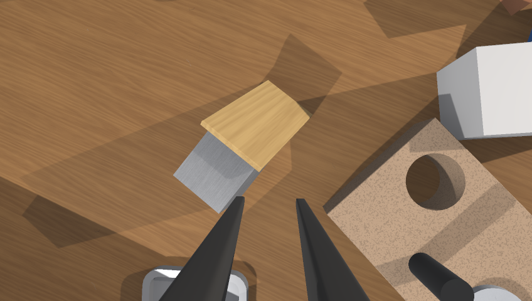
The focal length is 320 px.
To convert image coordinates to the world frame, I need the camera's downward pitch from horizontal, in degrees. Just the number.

84

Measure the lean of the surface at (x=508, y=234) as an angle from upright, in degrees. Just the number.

90

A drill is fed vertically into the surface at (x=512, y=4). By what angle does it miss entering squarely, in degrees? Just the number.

90

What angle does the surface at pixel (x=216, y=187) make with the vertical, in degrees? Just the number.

90

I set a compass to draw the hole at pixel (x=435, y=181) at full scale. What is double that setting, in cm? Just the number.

5

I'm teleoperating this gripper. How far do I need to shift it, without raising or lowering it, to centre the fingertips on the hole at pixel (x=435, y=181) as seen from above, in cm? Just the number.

13

